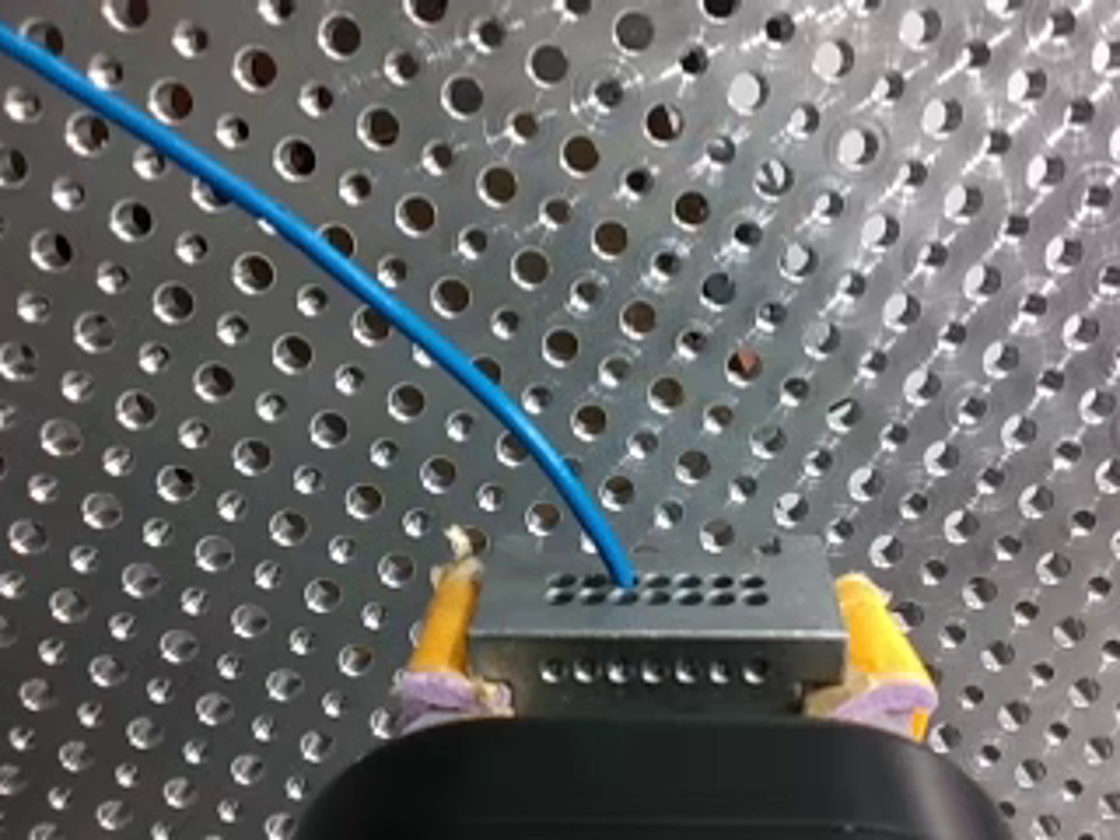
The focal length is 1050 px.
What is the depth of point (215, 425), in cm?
25.4
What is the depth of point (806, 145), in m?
0.241
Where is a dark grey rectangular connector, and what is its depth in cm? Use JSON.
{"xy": [719, 638], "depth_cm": 11.7}
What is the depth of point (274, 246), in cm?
24.2
